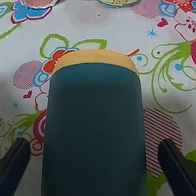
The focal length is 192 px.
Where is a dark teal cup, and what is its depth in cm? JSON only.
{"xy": [93, 145], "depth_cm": 9.4}
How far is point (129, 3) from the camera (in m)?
0.233
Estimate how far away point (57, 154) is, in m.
0.097
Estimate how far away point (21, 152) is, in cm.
9.7
